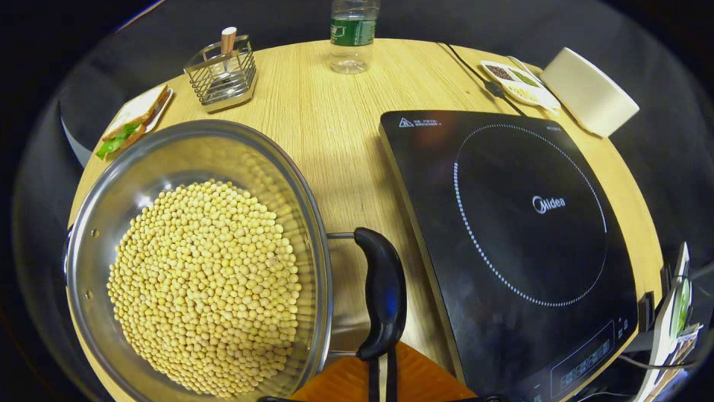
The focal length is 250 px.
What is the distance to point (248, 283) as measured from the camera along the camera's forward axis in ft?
0.526

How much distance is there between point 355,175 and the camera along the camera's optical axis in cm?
22.4

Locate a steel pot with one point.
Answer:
[119,204]

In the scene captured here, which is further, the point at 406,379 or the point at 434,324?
the point at 434,324

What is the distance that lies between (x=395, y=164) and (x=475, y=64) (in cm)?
42.8

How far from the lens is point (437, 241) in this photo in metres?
0.146

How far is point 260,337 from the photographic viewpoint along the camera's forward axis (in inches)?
5.54

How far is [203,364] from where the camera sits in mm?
120

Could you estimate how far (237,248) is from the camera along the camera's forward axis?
0.173m

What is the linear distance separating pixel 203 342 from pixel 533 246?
0.887 feet

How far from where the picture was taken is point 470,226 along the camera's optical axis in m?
0.150

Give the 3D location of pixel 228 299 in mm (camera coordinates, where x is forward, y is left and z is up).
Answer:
(152, 100, -80)

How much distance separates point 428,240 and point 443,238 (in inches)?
0.40

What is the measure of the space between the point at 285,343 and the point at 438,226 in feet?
0.469

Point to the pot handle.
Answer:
[381, 291]

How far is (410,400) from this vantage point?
0.059 m

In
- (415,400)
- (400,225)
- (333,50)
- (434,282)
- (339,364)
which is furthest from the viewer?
(333,50)

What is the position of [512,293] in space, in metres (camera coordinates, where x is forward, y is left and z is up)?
(0.128, -0.104, -0.068)

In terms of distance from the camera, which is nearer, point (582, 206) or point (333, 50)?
point (582, 206)
